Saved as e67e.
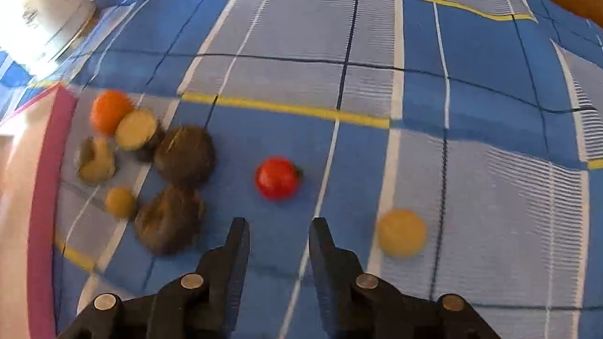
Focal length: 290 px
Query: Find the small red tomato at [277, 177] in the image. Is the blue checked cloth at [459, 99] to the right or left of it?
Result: right
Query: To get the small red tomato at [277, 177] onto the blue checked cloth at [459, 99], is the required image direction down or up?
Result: up
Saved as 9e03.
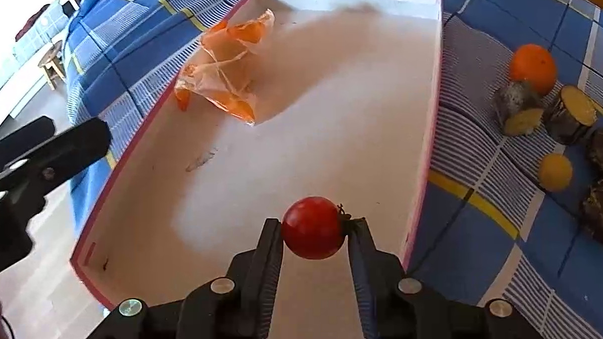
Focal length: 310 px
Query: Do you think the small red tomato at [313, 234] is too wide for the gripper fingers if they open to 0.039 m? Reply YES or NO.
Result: NO
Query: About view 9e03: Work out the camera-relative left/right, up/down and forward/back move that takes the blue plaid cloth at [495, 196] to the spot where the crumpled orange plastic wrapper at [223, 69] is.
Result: left by 0.157 m / up by 0.078 m / forward by 0.047 m
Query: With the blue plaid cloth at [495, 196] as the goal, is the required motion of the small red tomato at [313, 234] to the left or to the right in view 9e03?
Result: right
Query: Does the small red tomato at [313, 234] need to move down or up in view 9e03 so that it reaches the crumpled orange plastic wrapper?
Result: up
